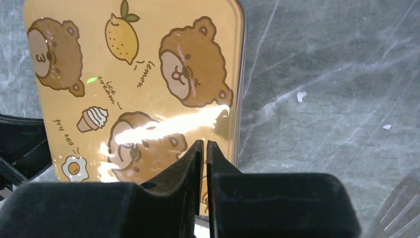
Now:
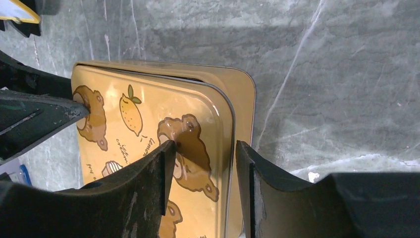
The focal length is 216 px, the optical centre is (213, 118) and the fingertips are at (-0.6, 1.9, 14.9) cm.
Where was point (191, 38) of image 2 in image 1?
out of view
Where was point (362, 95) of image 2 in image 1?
[338, 15]
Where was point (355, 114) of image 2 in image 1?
[333, 32]
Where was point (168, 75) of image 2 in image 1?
out of view
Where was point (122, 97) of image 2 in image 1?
[110, 20]
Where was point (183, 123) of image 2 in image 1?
[194, 29]
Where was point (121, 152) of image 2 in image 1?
[105, 93]
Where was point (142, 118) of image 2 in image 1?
[138, 40]
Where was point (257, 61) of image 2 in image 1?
out of view
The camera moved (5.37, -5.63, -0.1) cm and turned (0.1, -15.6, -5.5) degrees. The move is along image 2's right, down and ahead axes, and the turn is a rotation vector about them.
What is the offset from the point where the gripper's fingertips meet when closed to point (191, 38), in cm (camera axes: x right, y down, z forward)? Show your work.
Same point in image 1: out of view, so can't triangulate
Estimated depth ~ 20.0 cm
Right of the camera = (x - centre x) * depth / focal length = (191 - 213) * 20.0 / 216 = -2.0 cm
Down from the camera = (y - centre y) * depth / focal length = (38 - 118) * 20.0 / 216 = -7.4 cm
Offset = (right, down, depth) - fingertips = (-2.0, -7.4, 20.0) - (-0.6, 1.9, 14.9) = (-1.4, -9.3, 5.1) cm
Between the fingers? no
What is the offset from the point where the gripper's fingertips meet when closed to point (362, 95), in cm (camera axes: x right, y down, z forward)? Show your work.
Same point in image 1: (338, 15)
Lens distortion: small
Without the rotation = (338, 15) rotated by (-0.1, 15.6, 5.5) degrees = (447, 9)
Shift in y = 9 - 95 = -86 px
Pixels from centre = 9 - 118 = -109 px
Depth = (focal length * move down - pixels from centre * move ahead) / shift = (216 * (-5.63) - (-109) * (-0.1)) / (-86) = (-1216.08 - 10.9) / (-86) = -1226.98 / (-86) = 14.3 cm
Right of the camera = (x - centre x) * depth / focal length = (362 - 213) * 14.3 / 216 = 9.9 cm
Down from the camera = (y - centre y) * depth / focal length = (95 - 118) * 14.3 / 216 = -1.5 cm
Offset = (right, down, depth) - fingertips = (9.9, -1.5, 14.3) - (-0.6, 1.9, 14.9) = (10.5, -3.4, -0.6) cm
Between the fingers? no
